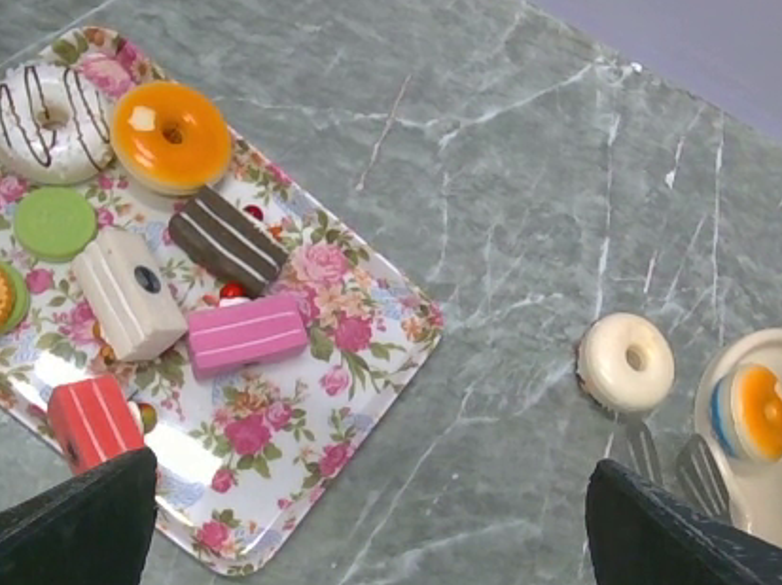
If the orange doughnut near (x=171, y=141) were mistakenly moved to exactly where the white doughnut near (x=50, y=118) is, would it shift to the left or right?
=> Left
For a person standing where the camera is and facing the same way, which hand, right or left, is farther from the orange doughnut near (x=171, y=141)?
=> Right
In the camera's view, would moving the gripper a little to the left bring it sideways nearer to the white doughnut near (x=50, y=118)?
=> Yes
